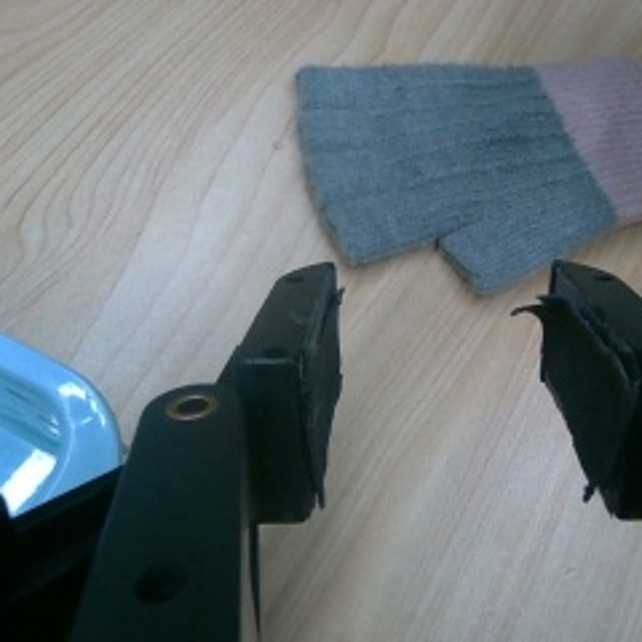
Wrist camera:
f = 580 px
What's the minimum gripper opening that fits around the grey cloth located at (445, 161)? Tell me briefly. Answer: About 0.115 m.
I want to know how far the grey cloth located at (445, 161) is from the camera. Tell me briefly. Answer: It's 0.227 m away.
